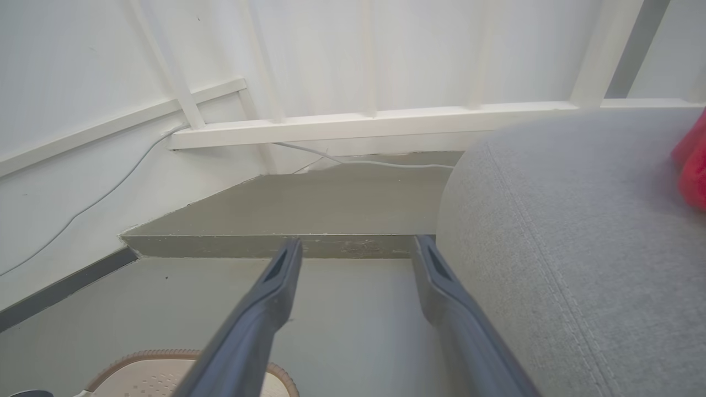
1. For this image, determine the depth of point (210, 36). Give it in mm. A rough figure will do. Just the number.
580
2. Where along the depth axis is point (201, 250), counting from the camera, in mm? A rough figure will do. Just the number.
633
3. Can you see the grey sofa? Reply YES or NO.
YES
